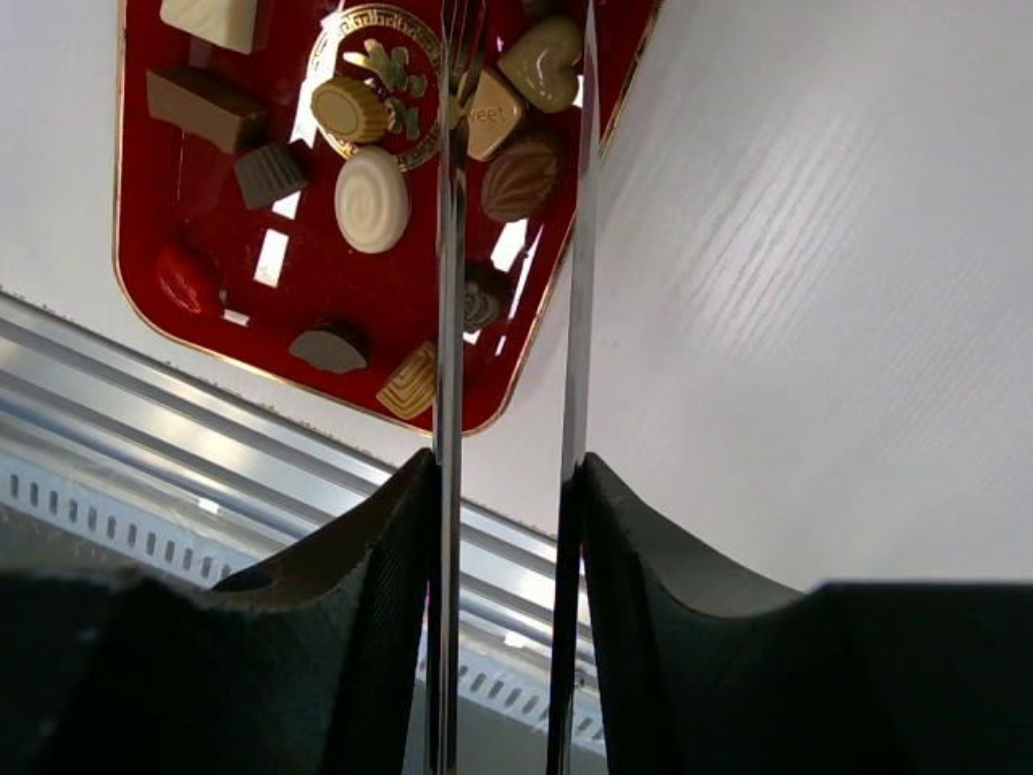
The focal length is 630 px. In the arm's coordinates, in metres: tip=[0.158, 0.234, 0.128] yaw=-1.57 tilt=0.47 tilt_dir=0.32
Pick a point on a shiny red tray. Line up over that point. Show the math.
Shiny red tray: at (288, 273)
Spot straight below the gripper: (557, 311)
Error right in the picture ≈ -0.111 m
Error up in the picture ≈ 0.011 m
Picture right, in the arm's axes = (cos(yaw), sin(yaw)) = (cos(-1.57), sin(-1.57)) = (0.001, -1.000)
Picture up, in the arm's axes = (-sin(yaw), cos(yaw)) = (1.000, 0.001)
Move = error right · picture right + error up · picture up = -0.111 · (0.001, -1.000) + 0.011 · (1.000, 0.001) = (0.011, 0.111) m
Target = tip + move = (0.158, 0.234) + (0.011, 0.111) = (0.169, 0.345) m
Distance to move = √(0.011² + 0.111²) = 0.112 m
Lined up before the move (within 0.02 m)? 0.112 ≥ 0.02, so no
